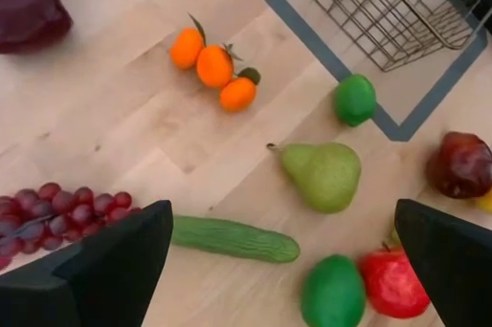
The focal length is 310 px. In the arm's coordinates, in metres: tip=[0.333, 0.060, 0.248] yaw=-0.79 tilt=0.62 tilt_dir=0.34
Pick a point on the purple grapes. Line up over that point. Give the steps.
Purple grapes: at (47, 217)
Where the gripper would land: (205, 219)
Gap right in the picture ≈ -0.141 m
Gap up in the picture ≈ 0.000 m
Picture right, in the arm's axes = (cos(yaw), sin(yaw)) = (cos(-0.79), sin(-0.79)) = (0.704, -0.710)
Picture up, in the arm's axes = (-sin(yaw), cos(yaw)) = (0.710, 0.704)
Move = gap right × picture right + gap up × picture up = -0.141 × (0.704, -0.710) + 0.000 × (0.710, 0.704) = (-0.099, 0.100) m
Goal = tip + move = (0.333, 0.060) + (-0.099, 0.100) = (0.234, 0.160) m
Distance to move = √((-0.099)² + 0.100²) = 0.141 m
Lined up already (within 0.02 m)? 0.141 ≥ 0.02, so no
